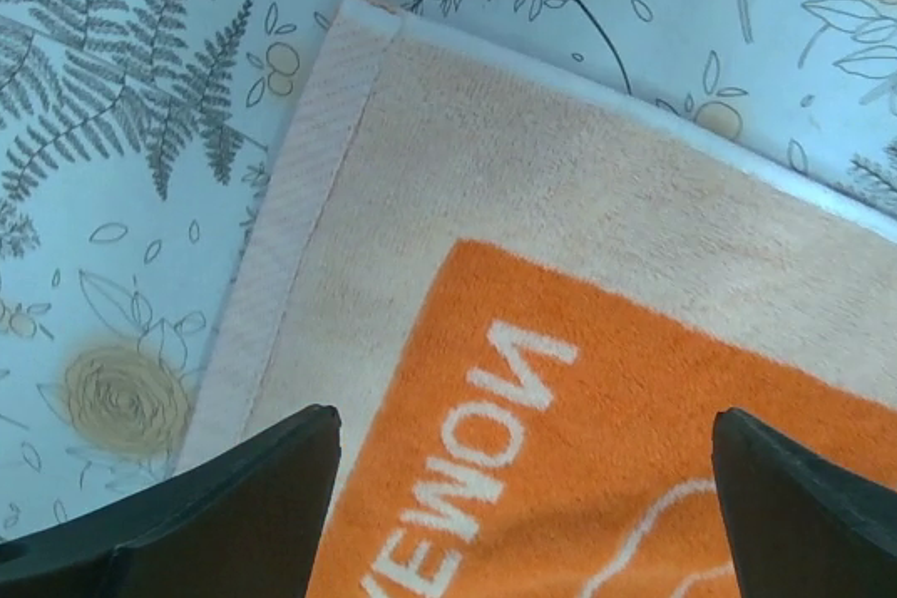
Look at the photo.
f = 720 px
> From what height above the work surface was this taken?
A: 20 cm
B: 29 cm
A
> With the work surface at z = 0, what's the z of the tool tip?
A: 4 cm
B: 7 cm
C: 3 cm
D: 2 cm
B
